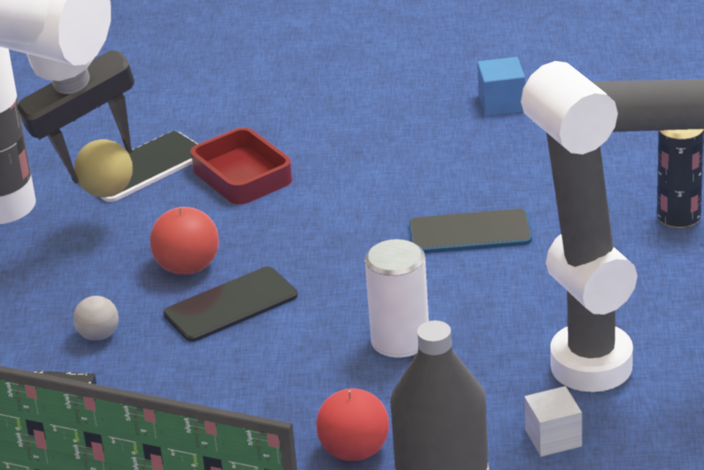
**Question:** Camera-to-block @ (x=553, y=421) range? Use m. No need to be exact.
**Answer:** 2.2

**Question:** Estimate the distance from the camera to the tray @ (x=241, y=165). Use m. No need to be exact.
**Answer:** 2.7

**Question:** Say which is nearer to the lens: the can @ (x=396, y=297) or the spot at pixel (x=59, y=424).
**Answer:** spot at pixel (x=59, y=424)

